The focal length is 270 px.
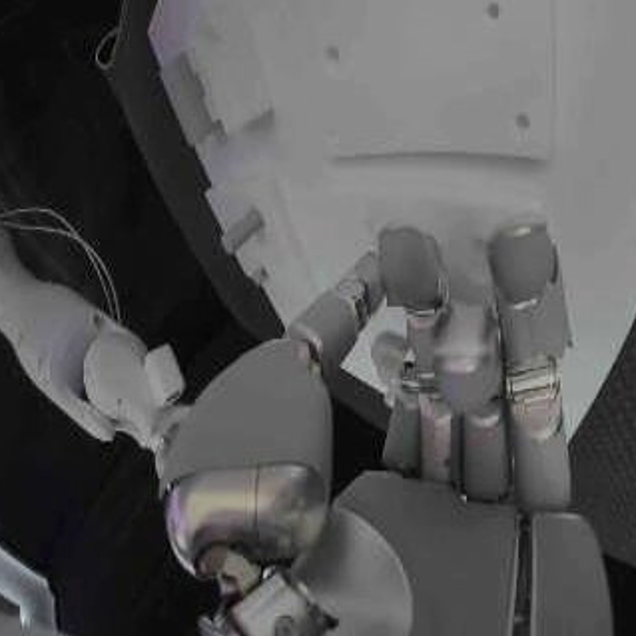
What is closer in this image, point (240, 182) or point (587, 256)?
point (587, 256)

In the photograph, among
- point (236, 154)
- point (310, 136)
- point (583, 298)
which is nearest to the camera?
point (583, 298)

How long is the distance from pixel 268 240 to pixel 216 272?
0.39 meters

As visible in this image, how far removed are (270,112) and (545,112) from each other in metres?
0.16

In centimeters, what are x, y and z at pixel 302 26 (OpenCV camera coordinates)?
(-1.4, -11.7, 10.9)

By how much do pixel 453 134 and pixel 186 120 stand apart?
0.20 metres

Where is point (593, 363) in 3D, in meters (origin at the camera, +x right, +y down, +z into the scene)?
(0.141, 0.020, 0.091)

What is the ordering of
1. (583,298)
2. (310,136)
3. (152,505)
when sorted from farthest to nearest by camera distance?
(152,505) → (310,136) → (583,298)

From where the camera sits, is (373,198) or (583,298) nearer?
(583,298)

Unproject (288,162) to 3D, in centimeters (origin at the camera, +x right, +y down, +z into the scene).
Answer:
(-2.4, -8.7, 18.1)

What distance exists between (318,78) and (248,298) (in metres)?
0.42

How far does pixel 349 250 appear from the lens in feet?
0.60

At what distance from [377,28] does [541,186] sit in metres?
0.08

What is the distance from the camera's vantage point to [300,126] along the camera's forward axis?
152 millimetres

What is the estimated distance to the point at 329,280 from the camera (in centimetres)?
22.8

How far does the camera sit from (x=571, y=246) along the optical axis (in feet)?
0.25

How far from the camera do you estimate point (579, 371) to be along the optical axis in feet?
0.33

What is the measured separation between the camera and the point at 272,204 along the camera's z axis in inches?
8.09

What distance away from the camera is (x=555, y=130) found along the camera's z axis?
61 millimetres

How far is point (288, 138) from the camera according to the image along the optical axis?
16.6 cm

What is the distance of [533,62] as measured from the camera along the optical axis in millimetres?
51

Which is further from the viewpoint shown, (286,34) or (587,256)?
(286,34)

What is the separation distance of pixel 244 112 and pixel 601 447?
305 millimetres
